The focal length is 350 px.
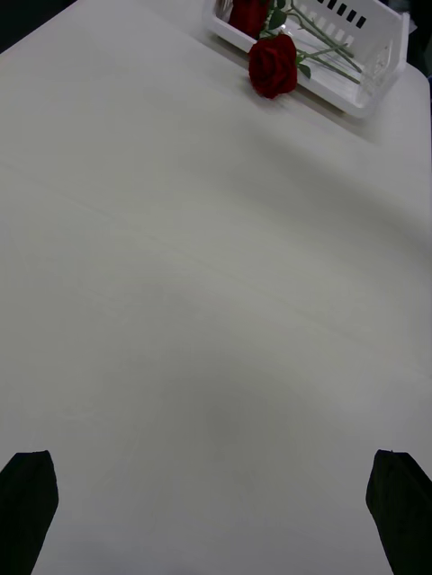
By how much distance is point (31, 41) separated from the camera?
50.3 centimetres

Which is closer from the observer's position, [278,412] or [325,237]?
[278,412]

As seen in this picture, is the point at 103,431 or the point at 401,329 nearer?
the point at 103,431

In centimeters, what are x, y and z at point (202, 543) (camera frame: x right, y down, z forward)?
(-1.1, 22.6, 30.8)

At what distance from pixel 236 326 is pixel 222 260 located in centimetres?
8.8

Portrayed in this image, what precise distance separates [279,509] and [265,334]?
18.0cm

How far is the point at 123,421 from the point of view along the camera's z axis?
1.080ft

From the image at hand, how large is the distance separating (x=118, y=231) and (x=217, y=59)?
1.426 ft

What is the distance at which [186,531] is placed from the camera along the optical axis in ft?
1.010

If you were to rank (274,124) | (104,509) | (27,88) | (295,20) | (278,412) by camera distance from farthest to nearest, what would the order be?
(295,20), (274,124), (27,88), (278,412), (104,509)

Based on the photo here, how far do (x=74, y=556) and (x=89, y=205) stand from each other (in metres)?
0.344

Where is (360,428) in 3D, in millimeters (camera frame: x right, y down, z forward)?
(171, 165, 410)

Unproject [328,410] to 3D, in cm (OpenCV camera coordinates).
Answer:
(13.1, 14.2, 40.6)

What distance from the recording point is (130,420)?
1.089 feet

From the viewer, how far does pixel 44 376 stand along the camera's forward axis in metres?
0.323

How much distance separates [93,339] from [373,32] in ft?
2.867

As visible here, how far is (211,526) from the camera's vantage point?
316mm

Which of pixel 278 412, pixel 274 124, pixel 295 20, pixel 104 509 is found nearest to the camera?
pixel 104 509

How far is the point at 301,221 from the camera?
52.7 cm

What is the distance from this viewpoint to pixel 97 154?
455 mm

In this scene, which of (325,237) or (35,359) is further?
(325,237)

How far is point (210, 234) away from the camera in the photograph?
0.459 meters

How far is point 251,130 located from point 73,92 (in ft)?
0.904
